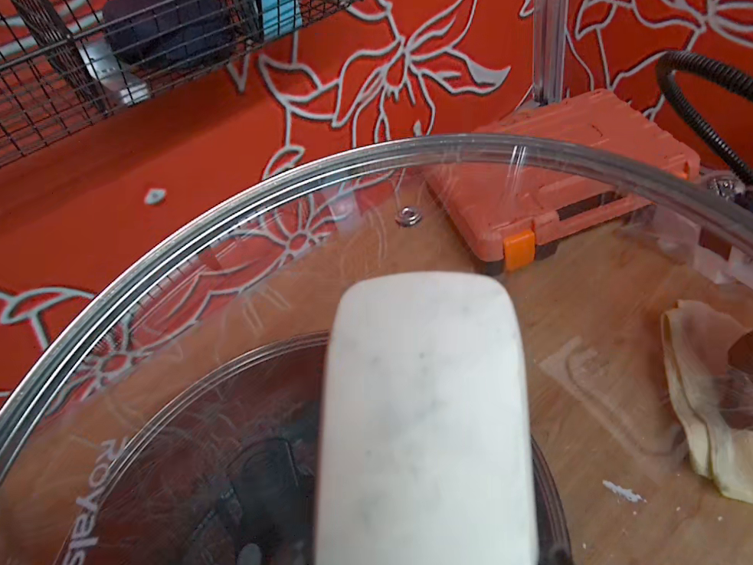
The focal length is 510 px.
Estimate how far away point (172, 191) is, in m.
0.51
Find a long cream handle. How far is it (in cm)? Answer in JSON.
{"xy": [425, 435], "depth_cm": 9.4}
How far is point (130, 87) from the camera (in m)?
0.34
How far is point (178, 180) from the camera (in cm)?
50.4
